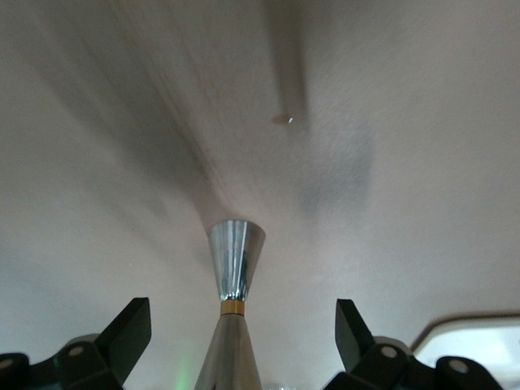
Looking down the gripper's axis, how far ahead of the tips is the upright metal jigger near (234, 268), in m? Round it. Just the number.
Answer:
0.03
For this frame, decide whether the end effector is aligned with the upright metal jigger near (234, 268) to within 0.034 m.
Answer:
Yes.
